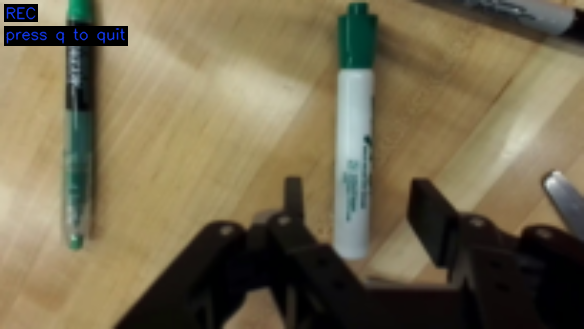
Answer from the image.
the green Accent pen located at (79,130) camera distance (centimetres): 18.6
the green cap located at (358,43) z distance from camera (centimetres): 16.4
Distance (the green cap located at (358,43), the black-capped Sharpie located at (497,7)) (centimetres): 6.5
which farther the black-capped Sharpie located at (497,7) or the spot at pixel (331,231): spot at pixel (331,231)
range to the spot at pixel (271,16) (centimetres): 17.5
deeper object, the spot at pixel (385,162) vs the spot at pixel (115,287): spot at pixel (115,287)
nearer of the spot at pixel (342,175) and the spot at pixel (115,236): spot at pixel (342,175)
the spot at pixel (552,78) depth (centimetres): 17.3
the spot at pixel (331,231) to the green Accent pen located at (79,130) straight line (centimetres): 14.1
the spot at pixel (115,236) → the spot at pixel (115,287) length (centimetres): 3.2
